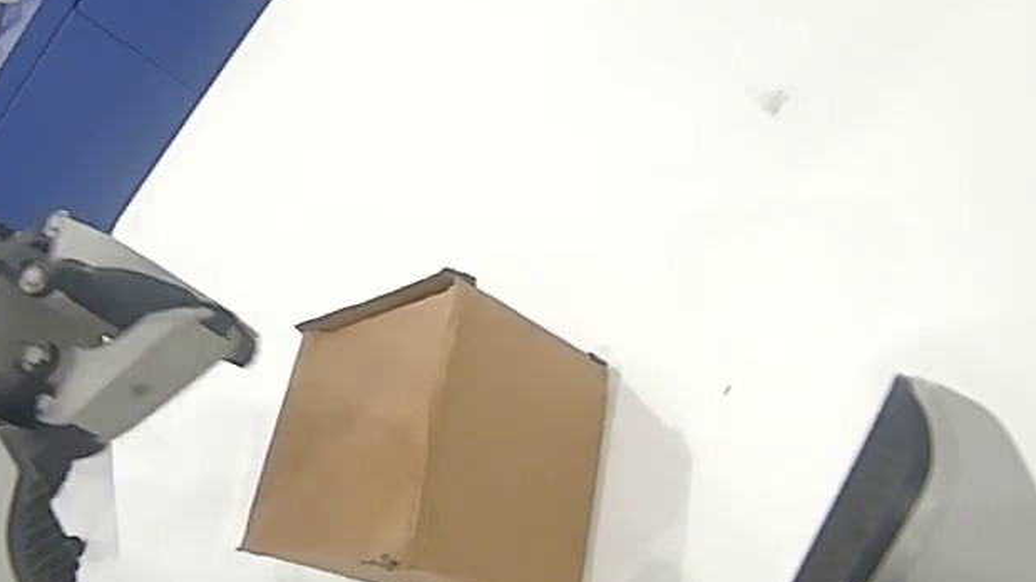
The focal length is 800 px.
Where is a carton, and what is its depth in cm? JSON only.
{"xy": [424, 482], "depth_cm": 21.6}
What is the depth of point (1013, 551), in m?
0.08
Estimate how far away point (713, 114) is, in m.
0.29
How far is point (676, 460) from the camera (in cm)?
24.6
